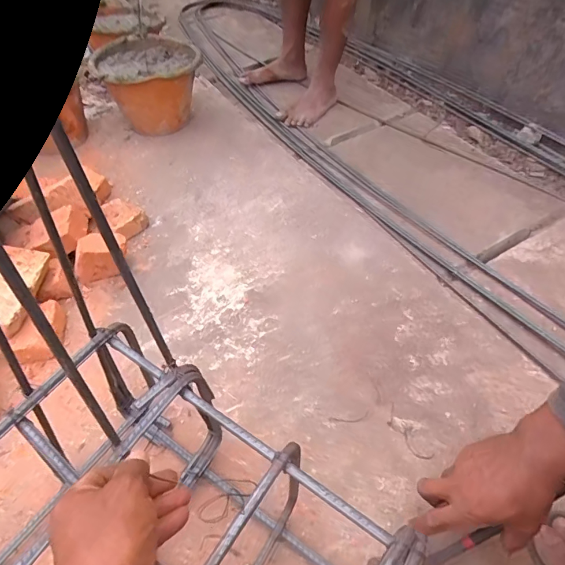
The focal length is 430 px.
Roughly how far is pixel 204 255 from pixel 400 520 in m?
0.538

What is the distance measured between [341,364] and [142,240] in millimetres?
459

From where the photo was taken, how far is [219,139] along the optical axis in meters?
1.067

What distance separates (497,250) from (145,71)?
2.982 feet

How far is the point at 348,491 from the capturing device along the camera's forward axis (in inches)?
21.26

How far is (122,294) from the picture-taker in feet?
2.452

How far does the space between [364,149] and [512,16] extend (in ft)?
1.723

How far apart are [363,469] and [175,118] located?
897 mm

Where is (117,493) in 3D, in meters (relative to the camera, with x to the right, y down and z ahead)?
(-0.103, 0.132, 0.267)

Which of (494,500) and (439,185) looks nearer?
(494,500)

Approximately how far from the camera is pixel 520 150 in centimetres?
131.3

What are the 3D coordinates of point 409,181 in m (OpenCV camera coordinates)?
(0.382, -0.302, 1.276)

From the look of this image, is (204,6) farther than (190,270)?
Yes

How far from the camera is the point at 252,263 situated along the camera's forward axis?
0.800 m

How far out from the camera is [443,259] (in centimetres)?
99.5

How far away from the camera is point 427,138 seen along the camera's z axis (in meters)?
1.315

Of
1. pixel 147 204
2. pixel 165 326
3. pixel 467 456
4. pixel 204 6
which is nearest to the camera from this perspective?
pixel 467 456

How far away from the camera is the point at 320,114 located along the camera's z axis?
1387 millimetres

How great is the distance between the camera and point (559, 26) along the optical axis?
1060mm

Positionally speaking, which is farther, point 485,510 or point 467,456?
point 467,456

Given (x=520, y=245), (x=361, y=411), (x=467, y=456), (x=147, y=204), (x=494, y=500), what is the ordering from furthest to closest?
(x=520, y=245) > (x=147, y=204) > (x=361, y=411) > (x=467, y=456) > (x=494, y=500)

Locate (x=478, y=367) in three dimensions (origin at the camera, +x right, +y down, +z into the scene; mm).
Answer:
(298, 129, 649)

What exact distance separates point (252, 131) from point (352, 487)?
88.1cm
